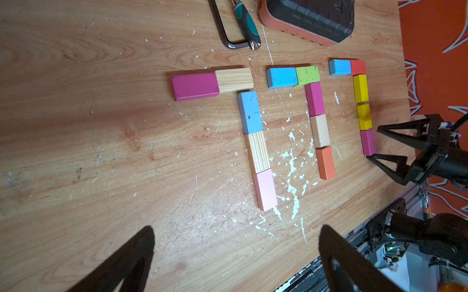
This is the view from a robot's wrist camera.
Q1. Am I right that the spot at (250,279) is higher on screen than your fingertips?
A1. No.

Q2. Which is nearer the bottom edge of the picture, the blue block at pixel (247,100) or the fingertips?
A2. The fingertips are nearer the bottom of the picture than the blue block at pixel (247,100).

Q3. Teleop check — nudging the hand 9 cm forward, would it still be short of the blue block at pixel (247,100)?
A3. yes

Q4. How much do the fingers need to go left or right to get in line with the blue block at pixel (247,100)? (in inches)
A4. Roughly 0.7 in to the right.

